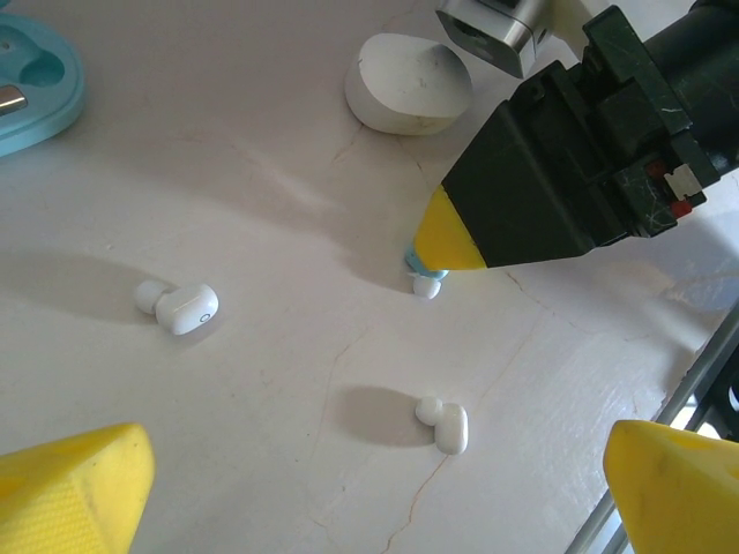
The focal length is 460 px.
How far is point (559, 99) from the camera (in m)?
0.149
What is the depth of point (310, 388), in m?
0.182
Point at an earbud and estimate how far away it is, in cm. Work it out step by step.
Position in the image: (183, 308)
Opposite edges: (136, 305), (216, 312)
Size in pixels = √((216 − 136)² + (312 − 305)²) = 80 px
Real size ≈ 2.8 cm
Depth = focal length × real size ÷ size in pixels = 460 × 2.8 ÷ 80 = 16.1 cm
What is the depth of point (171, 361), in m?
0.164
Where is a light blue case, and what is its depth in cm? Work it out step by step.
Position in the image: (39, 64)
Opposite edges: (42, 25), (42, 140)
Size in pixels = 140 − 25 = 115 px
Real size ≈ 3.8 cm
Depth = focal length × real size ÷ size in pixels = 460 × 3.8 ÷ 115 = 15.2 cm
